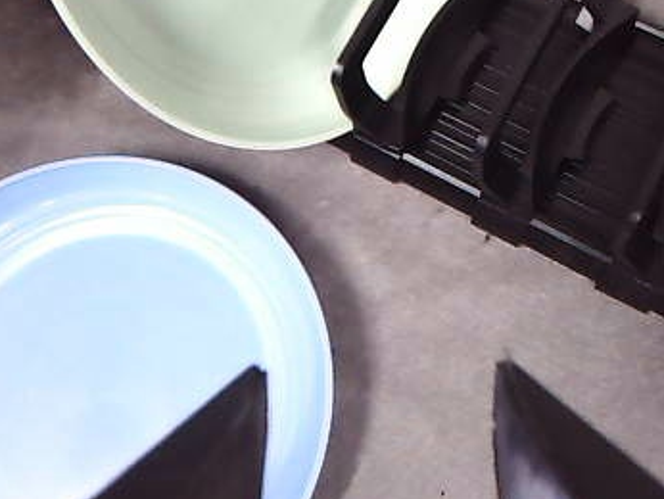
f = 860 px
Query: Can you tell how far pixel (125,131) is from the camera?
A) 19.9 cm B) 40.6 cm C) 57.9 cm D) 28.5 cm
Result: B
Query: Pixel (626,260): less than 20 cm from camera?
A) Yes B) No
Result: B
Query: What's the length of the vector from pixel (626,260) to pixel (208,148)?
A) 2.2 cm B) 9.3 cm C) 4.6 cm D) 19.1 cm
Result: D
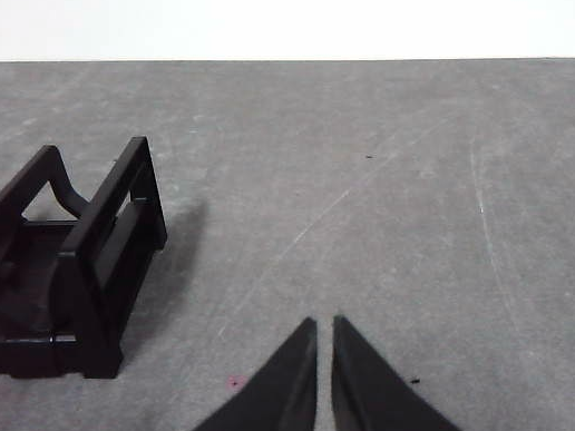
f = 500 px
Query: Can you tell how far pixel (419,266) is from the camera?
A) 17.3 cm B) 9.3 cm C) 5.0 cm D) 32.2 cm
Result: D
Query: Pixel (247,92): less than 30 cm from camera?
A) Yes B) No
Result: B
Query: What's the length of the vector from pixel (435,374) to pixel (331,152)?
A) 14.6 cm B) 25.5 cm
Result: B
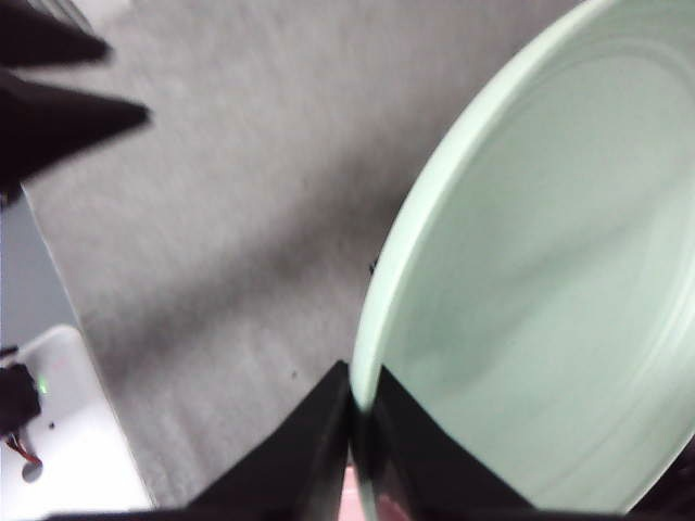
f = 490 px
Query: Can you tell how far pixel (266,261) is from the camera?
A) 45.7 cm B) 21.8 cm C) 10.4 cm
Result: A
Query: Pixel (74,110): less than 50 cm from camera?
A) Yes B) No
Result: A
Query: What's the length of the vector from pixel (502,42) to pixel (572,346)?
A) 40.9 cm B) 118.1 cm C) 200.6 cm D) 69.5 cm
Result: A
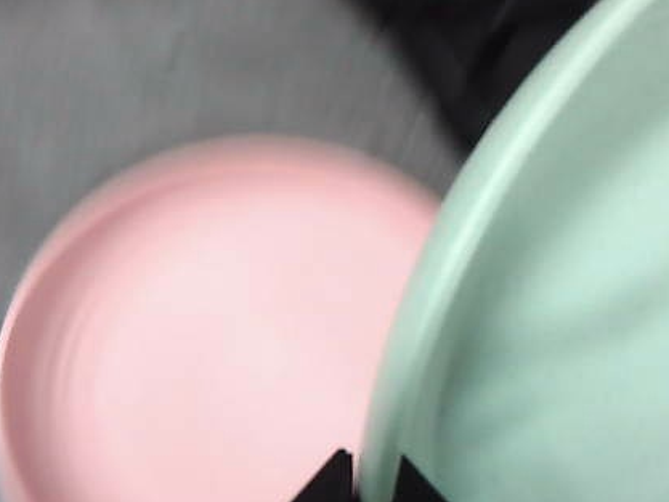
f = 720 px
Query: Can you tell how far pixel (648,178) is from the camera?
A) 6.8 cm B) 13.7 cm
Result: B
Query: Pixel (178,172): less than 50 cm from camera?
A) No B) Yes
Result: B
Query: What's the length of the vector from pixel (403,392) to pixel (648,178)?
A) 1.7 cm B) 0.8 cm C) 7.3 cm D) 3.5 cm
Result: C
